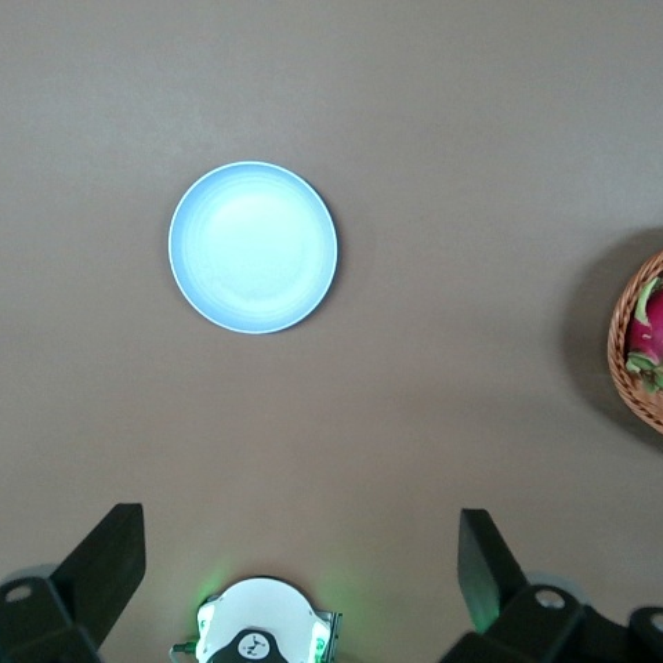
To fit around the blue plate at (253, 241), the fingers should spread 197 millimeters.
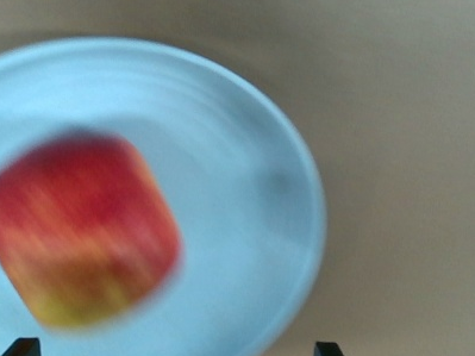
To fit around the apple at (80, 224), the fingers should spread 76 millimeters.
